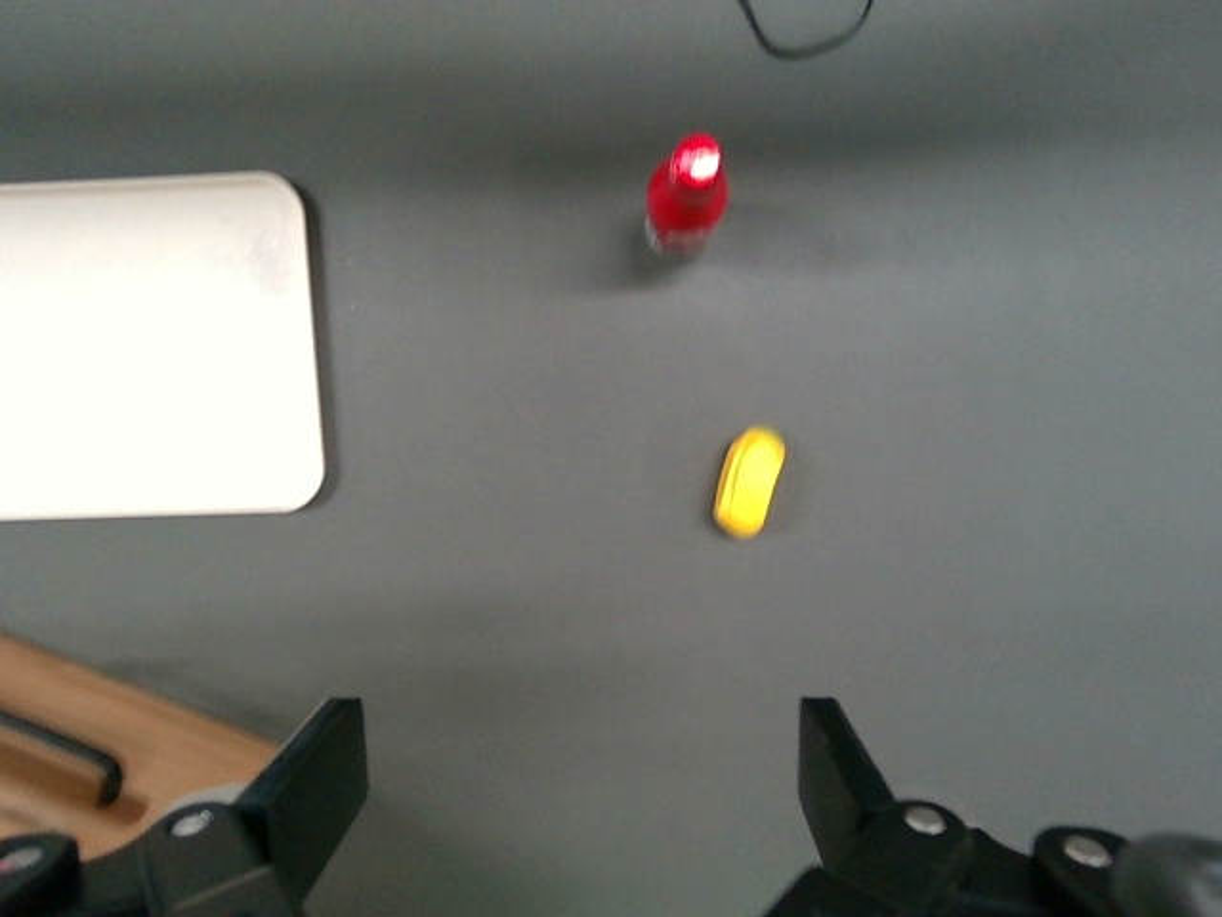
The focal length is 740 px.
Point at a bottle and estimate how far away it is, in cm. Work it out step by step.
Position in the image: (690, 191)
Opposite edges: (648, 194), (728, 194)
Span in pixels = 728 - 648 = 80 px
Real span ≈ 5.1 cm
Depth = focal length · real span / span in pixels = 740 · 5.1 / 80 = 47.2 cm
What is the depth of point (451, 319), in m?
0.58
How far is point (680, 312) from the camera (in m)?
0.58
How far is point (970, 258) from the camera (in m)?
0.57
